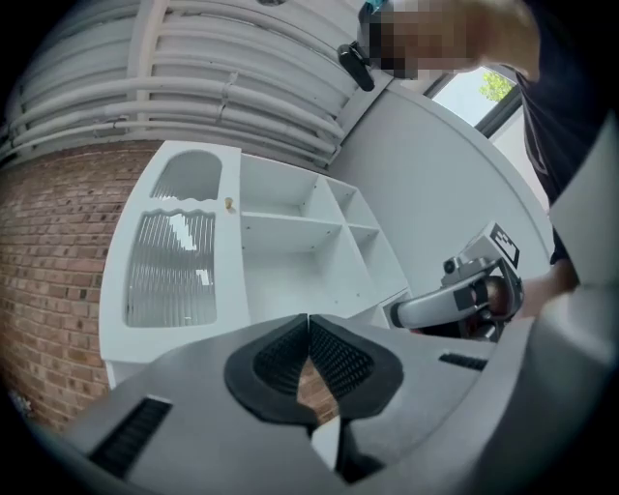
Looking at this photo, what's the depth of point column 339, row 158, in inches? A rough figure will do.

About 56 inches from the camera.

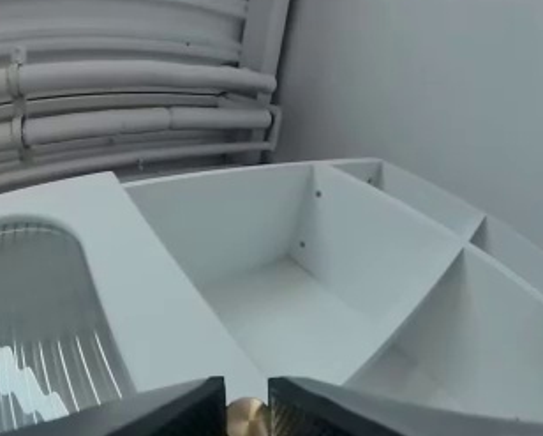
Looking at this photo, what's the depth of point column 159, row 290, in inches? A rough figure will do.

About 6 inches from the camera.

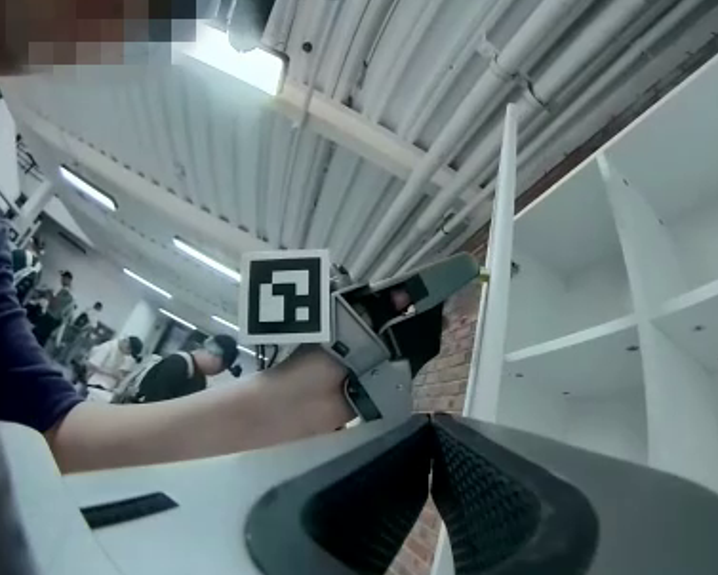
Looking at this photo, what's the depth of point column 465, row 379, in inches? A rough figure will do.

About 39 inches from the camera.

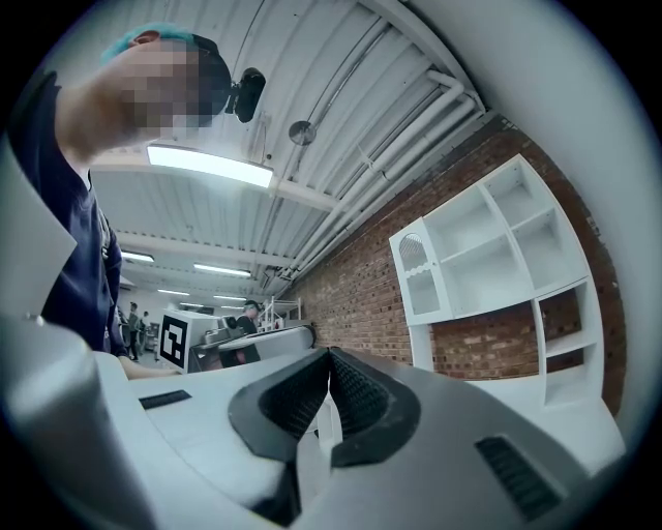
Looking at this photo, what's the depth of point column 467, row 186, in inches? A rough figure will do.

About 35 inches from the camera.

